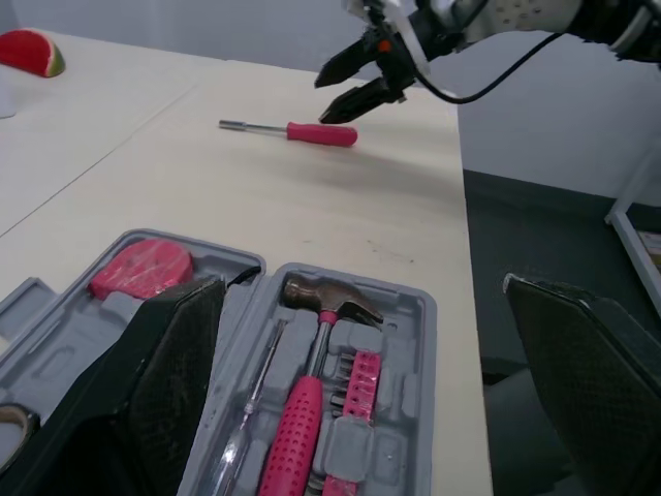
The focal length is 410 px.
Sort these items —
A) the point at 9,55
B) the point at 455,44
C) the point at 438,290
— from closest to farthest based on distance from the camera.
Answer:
the point at 438,290 < the point at 455,44 < the point at 9,55

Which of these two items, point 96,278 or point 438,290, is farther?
point 438,290

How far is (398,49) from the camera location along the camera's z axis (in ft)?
1.21

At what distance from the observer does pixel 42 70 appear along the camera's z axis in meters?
0.58

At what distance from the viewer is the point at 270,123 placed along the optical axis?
1.721 ft

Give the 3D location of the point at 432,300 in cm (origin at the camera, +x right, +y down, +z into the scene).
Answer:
(6.9, 3.6, 29.3)

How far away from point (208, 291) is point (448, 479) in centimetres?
20.0

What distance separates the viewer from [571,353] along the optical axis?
0.07 metres

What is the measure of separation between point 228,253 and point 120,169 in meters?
0.20

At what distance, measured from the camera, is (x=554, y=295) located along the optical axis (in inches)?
3.22

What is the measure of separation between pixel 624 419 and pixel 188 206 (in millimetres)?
375

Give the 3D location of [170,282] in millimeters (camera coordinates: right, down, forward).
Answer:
(-114, 23, 281)

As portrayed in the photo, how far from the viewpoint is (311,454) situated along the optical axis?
212 millimetres

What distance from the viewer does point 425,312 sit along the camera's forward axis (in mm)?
286

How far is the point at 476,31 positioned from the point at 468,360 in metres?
0.30

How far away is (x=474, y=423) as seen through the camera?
0.25 m

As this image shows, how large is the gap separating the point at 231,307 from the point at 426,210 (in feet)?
0.76

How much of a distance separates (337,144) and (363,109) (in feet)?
0.20

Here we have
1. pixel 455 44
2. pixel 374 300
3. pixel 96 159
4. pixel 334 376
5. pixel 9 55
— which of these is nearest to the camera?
pixel 334 376

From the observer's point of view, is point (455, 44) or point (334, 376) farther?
point (455, 44)

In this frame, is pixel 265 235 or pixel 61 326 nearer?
pixel 61 326

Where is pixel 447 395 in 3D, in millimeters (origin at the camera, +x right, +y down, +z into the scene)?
(73, 94, 263)

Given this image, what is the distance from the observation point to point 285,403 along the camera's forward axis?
0.23 m
